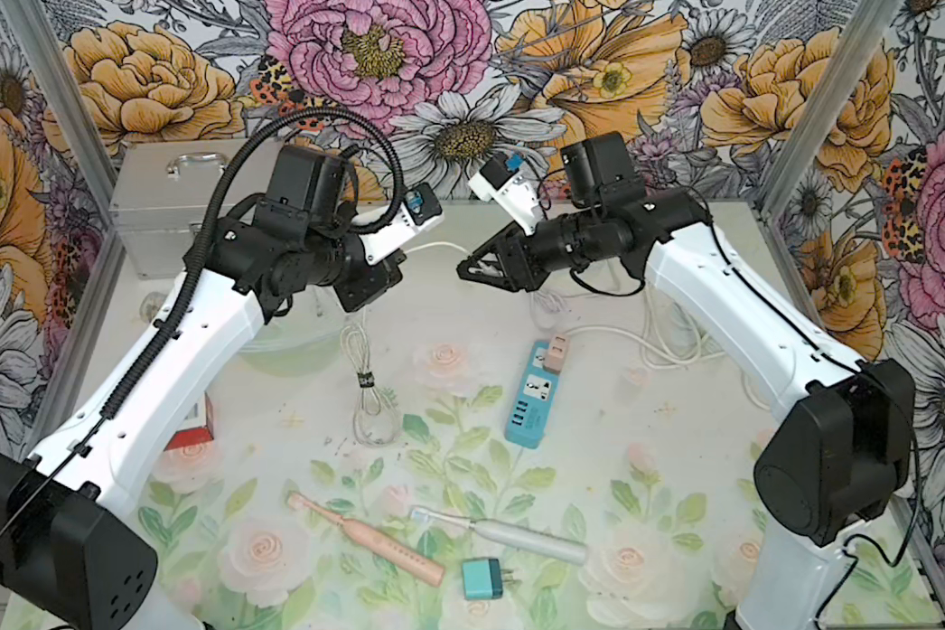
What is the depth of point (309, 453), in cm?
93.7
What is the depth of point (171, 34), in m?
1.015
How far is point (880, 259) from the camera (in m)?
0.995
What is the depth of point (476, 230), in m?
0.783
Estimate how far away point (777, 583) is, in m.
0.599
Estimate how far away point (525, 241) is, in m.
0.735
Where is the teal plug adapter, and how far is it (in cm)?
(482, 578), 81.3 cm
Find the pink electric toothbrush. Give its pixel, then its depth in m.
(415, 561), 0.826 m
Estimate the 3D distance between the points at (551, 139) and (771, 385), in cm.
71.8
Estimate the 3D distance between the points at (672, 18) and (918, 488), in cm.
73.0
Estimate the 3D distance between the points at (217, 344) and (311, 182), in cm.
16.2
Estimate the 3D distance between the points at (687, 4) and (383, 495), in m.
0.808
